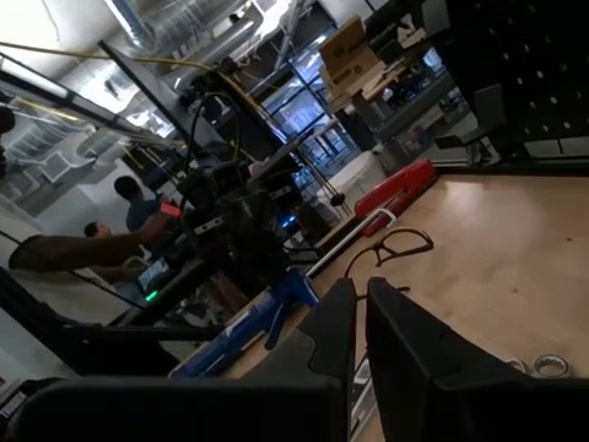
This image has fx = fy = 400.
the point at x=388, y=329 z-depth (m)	0.08
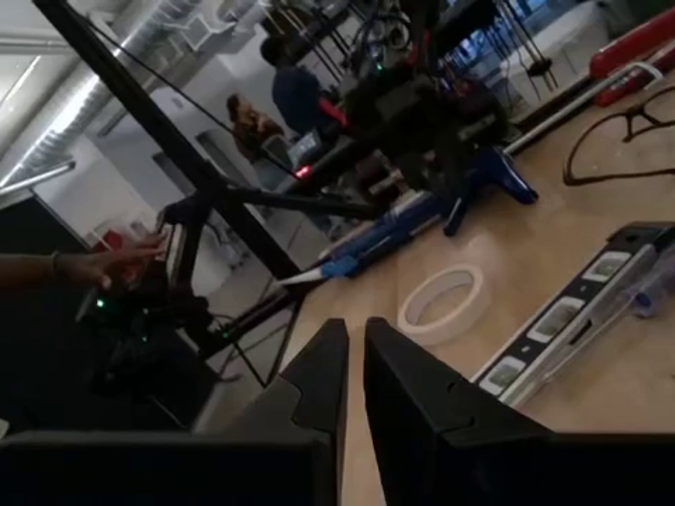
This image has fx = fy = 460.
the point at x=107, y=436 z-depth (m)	0.03
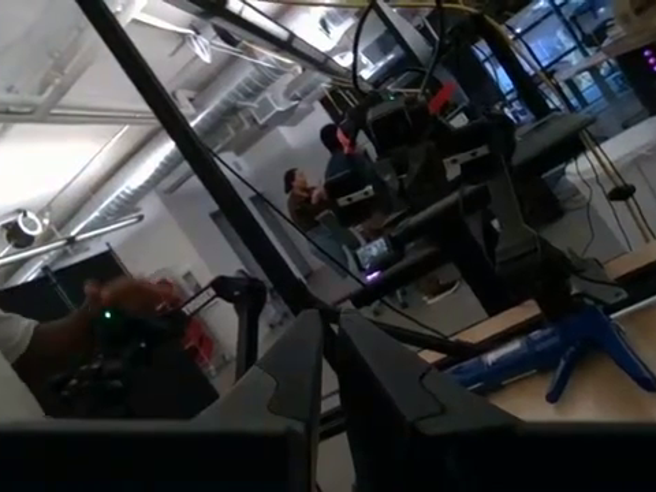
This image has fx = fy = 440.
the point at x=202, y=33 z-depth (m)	3.61
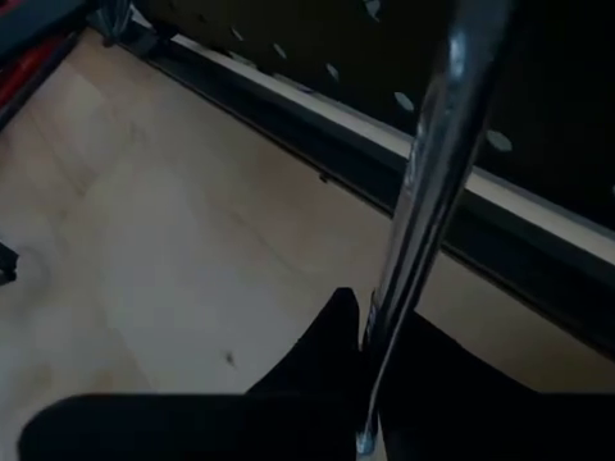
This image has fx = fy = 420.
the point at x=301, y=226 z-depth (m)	0.21
